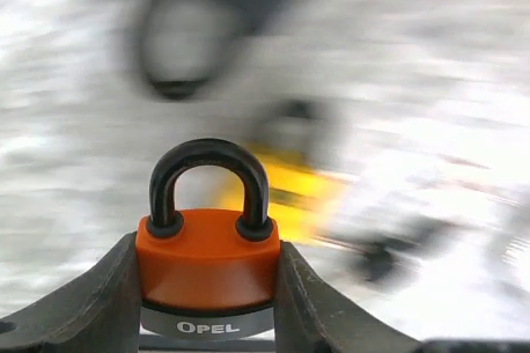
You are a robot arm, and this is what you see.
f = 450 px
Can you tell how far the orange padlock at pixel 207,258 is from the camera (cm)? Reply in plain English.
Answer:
The orange padlock at pixel 207,258 has a depth from the camera of 13 centimetres.
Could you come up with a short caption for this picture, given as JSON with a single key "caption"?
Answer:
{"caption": "An orange padlock with a black shackle held in a dark gripper above a blurry pale surface"}
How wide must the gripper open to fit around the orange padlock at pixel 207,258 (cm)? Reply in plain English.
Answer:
The orange padlock at pixel 207,258 has a width of 4 centimetres.
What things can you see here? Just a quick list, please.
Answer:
orange padlock, dark gripper, blurry yellow object, blurry black objects, pale surface
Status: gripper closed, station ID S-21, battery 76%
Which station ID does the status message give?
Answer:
The station ID is S-21.
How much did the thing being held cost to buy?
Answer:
Can't tell from the photo
